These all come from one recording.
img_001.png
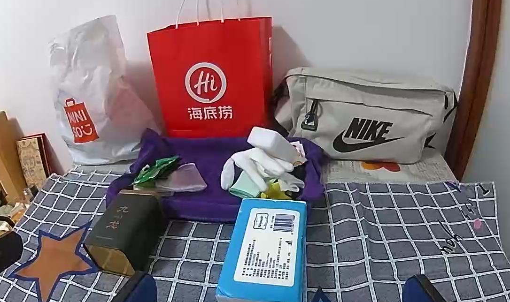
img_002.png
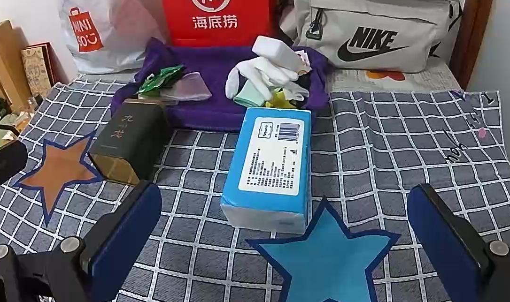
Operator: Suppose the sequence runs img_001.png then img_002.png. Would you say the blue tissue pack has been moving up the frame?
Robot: yes
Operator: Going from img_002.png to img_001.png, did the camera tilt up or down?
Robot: up
